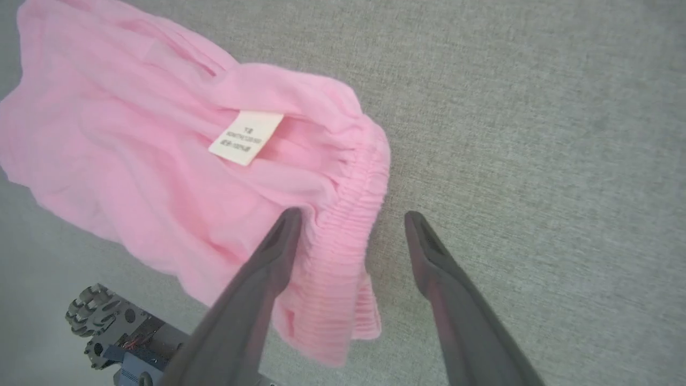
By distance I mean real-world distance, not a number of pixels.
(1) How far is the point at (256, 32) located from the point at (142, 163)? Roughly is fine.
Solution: 4 inches
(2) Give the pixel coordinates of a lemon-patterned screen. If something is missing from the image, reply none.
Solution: none
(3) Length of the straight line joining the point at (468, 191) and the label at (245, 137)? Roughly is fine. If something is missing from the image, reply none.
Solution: 4 inches
